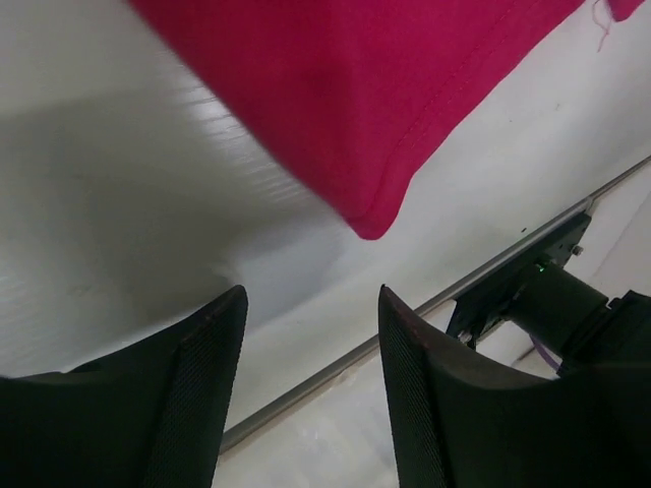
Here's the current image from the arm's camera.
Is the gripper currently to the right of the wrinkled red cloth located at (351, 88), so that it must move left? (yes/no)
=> no
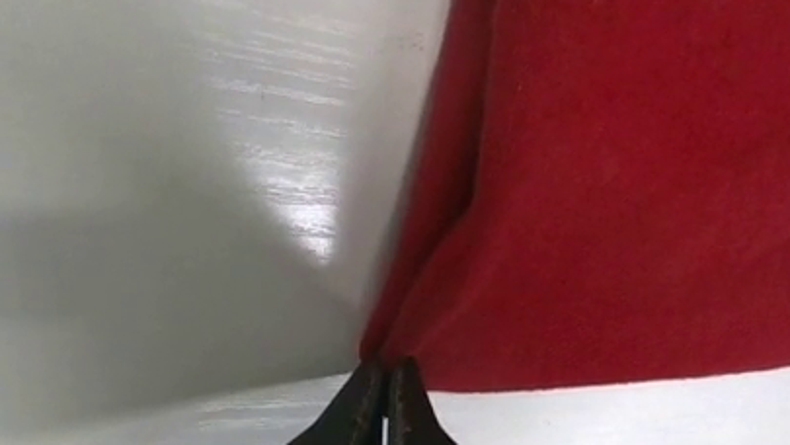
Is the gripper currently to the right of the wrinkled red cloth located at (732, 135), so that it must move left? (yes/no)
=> no
